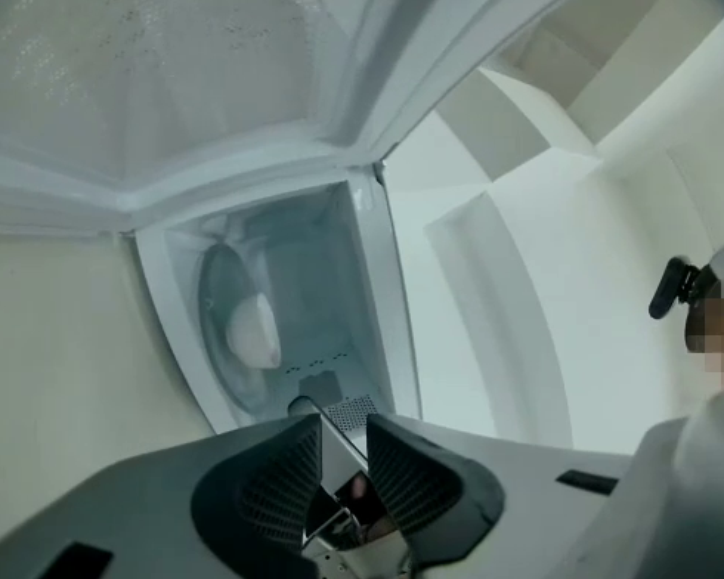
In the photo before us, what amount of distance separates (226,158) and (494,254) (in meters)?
0.692

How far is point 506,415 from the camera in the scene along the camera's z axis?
1.829 feet

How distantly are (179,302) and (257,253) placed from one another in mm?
269

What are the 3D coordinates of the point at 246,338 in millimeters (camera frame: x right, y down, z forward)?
(-131, 55, 229)

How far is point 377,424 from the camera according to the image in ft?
0.319

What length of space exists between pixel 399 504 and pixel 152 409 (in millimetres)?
213

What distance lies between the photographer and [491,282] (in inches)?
25.82

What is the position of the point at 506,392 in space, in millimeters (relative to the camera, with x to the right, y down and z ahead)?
(443, 307, 577)

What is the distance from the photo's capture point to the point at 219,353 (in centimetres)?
20.8

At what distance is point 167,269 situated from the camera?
6.26 inches

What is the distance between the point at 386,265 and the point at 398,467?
0.535 feet

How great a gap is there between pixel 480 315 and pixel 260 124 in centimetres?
69.4

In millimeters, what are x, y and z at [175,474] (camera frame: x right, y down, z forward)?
(-54, 54, 40)

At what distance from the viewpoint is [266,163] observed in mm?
128

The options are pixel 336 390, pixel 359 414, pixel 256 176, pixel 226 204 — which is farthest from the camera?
pixel 336 390

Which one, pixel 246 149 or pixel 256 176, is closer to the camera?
pixel 246 149

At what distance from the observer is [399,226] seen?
2.049ft

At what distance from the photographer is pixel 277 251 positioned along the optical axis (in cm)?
43.2

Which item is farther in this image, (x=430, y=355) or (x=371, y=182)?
(x=430, y=355)

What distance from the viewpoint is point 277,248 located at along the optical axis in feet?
1.411

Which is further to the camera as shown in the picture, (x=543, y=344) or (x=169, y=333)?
(x=543, y=344)

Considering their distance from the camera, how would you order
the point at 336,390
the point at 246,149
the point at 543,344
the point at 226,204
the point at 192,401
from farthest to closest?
the point at 543,344 → the point at 336,390 → the point at 192,401 → the point at 226,204 → the point at 246,149

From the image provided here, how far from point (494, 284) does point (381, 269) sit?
23.19 inches
